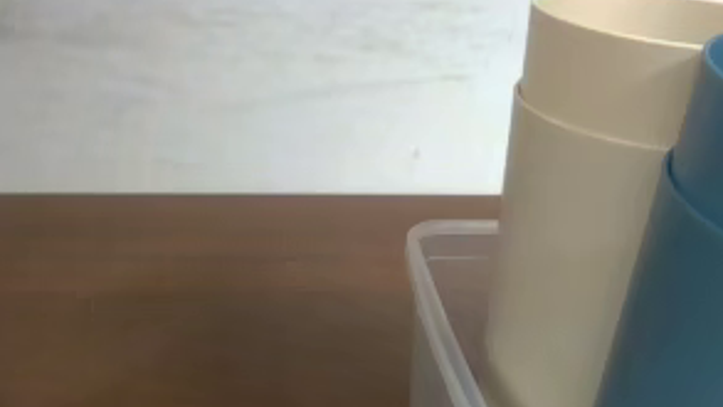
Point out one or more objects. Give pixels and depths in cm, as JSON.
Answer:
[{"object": "cream cup", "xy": [578, 218], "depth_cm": 26.3}]

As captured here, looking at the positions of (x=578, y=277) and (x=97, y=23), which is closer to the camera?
(x=578, y=277)

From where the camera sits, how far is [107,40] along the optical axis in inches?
22.27

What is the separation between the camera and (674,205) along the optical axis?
0.673 ft

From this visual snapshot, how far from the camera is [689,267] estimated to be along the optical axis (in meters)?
0.202

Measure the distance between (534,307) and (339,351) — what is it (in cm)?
16.7

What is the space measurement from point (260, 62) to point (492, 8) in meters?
0.171

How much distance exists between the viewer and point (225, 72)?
0.587 meters

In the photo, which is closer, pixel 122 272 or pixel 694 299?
pixel 694 299

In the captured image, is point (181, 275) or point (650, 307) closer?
point (650, 307)

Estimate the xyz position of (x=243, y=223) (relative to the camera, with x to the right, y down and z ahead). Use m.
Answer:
(-0.085, 0.015, 0.575)

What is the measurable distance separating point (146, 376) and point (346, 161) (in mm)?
275

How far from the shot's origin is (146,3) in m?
0.560

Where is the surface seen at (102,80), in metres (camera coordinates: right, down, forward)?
(-0.185, -0.087, 0.576)

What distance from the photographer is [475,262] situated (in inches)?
13.74

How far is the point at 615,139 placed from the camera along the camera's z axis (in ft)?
0.808

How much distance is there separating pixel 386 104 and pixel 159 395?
30.5 cm

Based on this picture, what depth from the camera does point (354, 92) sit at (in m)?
0.606
